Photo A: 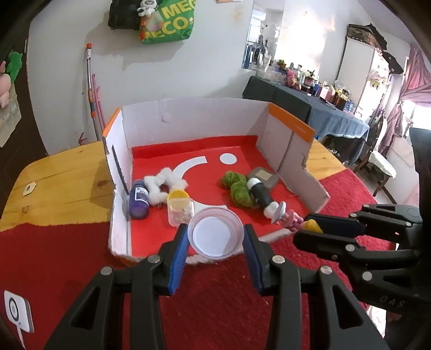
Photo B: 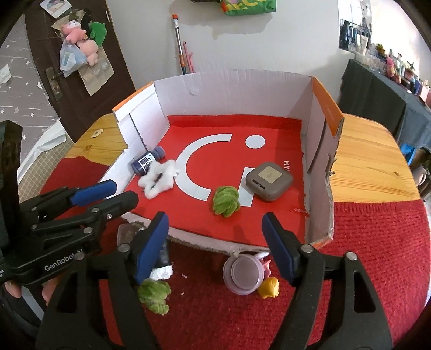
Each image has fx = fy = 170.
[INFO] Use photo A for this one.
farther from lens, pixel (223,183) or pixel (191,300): pixel (223,183)
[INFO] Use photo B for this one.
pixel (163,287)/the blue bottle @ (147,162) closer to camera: pixel (163,287)
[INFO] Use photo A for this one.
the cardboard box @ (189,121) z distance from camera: 27.5cm
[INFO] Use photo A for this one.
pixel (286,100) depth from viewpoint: 86.3cm
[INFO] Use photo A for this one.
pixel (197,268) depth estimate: 17.0cm
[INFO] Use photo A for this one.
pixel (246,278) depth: 16.8cm
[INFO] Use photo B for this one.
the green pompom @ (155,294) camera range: 11.9cm
